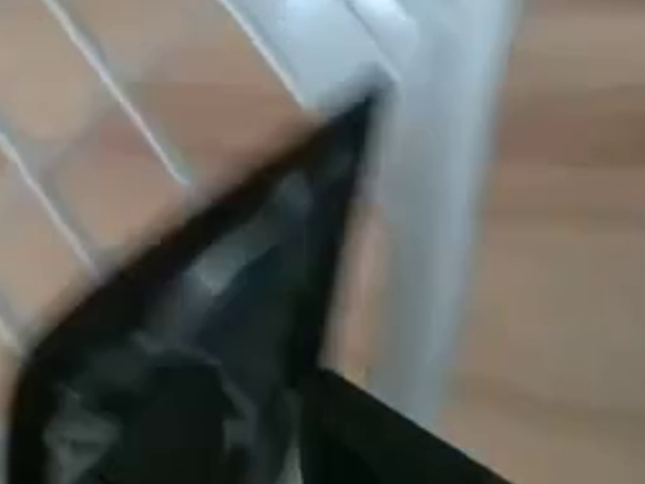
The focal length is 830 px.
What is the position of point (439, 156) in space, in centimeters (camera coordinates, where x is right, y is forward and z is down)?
(1.7, 13.0, -1.3)

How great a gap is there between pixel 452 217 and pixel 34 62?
0.250 feet

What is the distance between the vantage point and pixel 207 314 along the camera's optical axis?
0.117 metres

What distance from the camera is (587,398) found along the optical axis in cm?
27.7

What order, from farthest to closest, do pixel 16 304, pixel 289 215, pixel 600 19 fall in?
pixel 600 19, pixel 16 304, pixel 289 215

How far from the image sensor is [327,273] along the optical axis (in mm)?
117

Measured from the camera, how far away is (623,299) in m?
0.270

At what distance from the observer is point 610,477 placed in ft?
0.919

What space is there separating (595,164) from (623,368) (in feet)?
0.208

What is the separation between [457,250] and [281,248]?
29 mm

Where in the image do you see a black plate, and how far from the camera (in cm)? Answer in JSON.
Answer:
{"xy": [195, 317], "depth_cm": 11.7}

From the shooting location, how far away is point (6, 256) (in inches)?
5.91

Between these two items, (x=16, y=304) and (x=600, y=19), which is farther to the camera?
(x=600, y=19)

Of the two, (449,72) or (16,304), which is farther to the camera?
(16,304)

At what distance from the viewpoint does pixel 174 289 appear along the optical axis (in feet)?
0.384

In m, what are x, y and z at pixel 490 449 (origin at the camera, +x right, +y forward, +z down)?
(0.054, 0.286, 0.069)

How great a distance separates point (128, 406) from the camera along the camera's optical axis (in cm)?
12.0

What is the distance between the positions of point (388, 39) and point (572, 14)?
0.147 m
